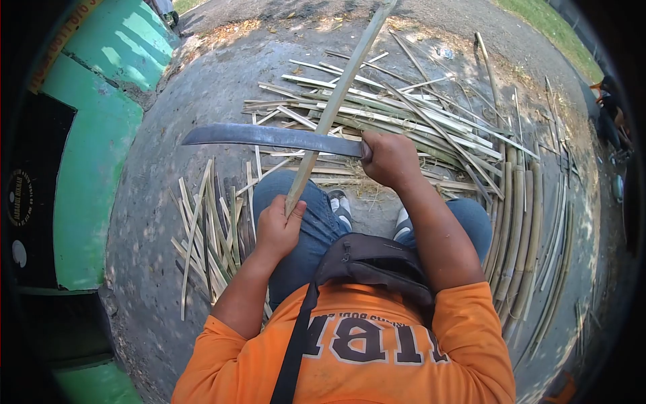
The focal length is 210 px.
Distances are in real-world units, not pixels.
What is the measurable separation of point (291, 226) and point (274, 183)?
4.42 inches

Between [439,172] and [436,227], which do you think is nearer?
[436,227]

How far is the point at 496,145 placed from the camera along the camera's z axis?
72.4 cm

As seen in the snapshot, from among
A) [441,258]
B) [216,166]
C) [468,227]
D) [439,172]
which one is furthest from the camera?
[216,166]

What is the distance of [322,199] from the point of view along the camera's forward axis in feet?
1.486

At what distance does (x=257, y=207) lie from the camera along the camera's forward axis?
41.2cm

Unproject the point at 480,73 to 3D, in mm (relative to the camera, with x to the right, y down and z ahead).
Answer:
(980, -828, 806)

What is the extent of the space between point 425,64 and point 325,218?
1.095m

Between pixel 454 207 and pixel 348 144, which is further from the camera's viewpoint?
pixel 454 207

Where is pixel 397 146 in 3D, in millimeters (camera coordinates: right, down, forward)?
(119, -96, 314)

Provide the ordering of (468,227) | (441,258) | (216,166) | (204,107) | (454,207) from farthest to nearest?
(204,107) → (216,166) → (454,207) → (468,227) → (441,258)

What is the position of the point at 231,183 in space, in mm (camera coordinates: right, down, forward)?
(-409, -99, 844)

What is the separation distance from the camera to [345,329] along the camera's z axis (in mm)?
262

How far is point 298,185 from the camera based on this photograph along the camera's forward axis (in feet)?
1.152

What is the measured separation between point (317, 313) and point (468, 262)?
257 millimetres

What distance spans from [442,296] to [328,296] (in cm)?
19.6

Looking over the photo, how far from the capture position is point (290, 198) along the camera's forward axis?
363 mm

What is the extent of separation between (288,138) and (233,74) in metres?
1.146

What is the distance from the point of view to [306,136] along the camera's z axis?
30.5 cm

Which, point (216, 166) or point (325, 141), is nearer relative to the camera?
point (325, 141)

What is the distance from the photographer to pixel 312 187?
0.445 metres

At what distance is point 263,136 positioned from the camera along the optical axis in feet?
0.922

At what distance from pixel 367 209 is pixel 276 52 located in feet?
3.609
